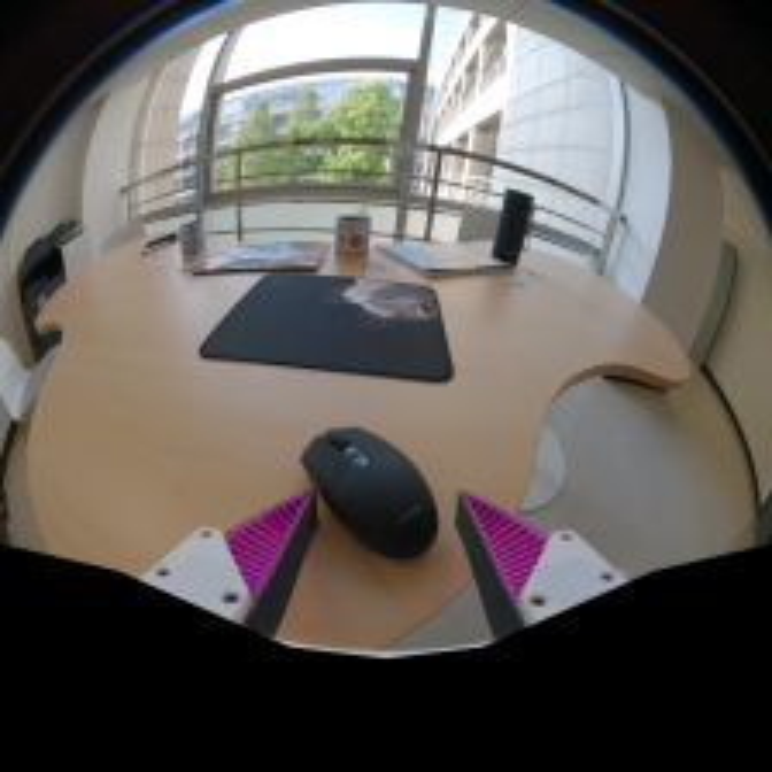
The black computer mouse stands 4.1 cm high.
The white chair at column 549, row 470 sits 119.7 cm from the camera.
